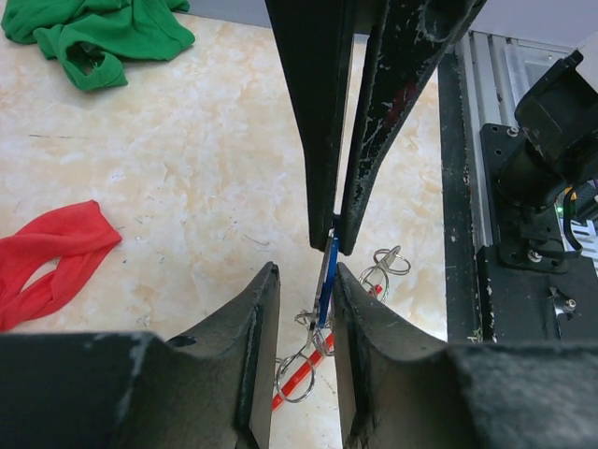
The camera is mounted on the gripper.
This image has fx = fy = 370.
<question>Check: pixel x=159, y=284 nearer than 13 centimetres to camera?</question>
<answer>Nope.</answer>
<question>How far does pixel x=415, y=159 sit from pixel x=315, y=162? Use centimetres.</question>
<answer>36.0</answer>
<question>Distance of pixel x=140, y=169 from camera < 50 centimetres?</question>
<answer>Yep.</answer>
